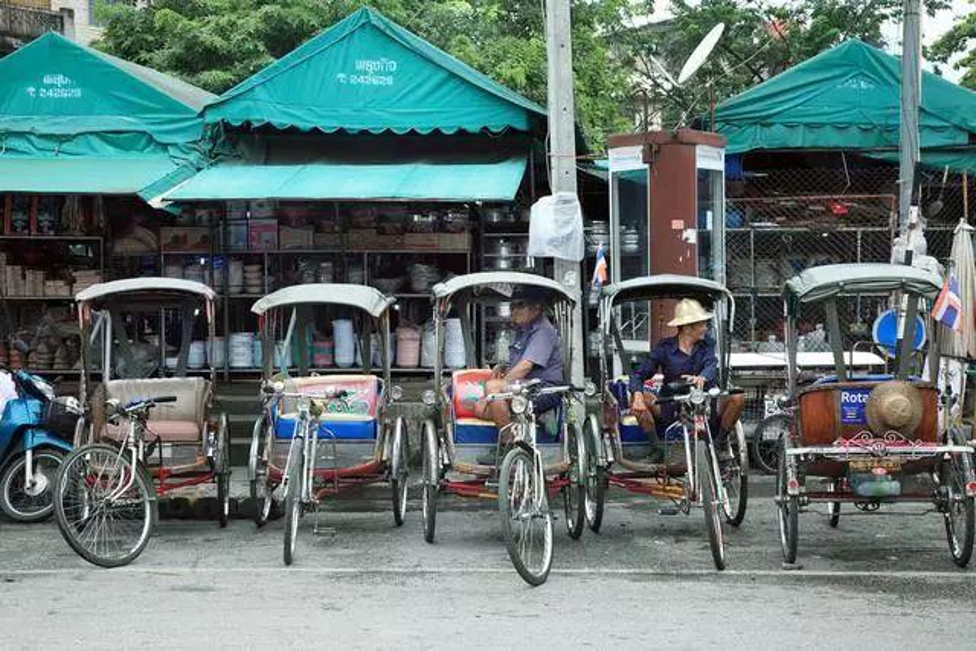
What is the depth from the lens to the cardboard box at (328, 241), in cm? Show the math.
Edges: (313, 241), (342, 241)
Actual size across the view ≈ 36.7 cm
Size in pixels = 342 - 313 = 29 px
Focal length ≈ 1250 px
Distance from the camera = focal length · actual size / size in pixels = 1250 · 36.7 / 29 = 1581.9 cm
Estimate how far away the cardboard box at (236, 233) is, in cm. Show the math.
Edges: (237, 220), (237, 251)
Actual size across the view ≈ 37.6 cm
Size in pixels = 251 - 220 = 31 px
Distance from the camera = focal length · actual size / size in pixels = 1250 · 37.6 / 31 = 1516.1 cm
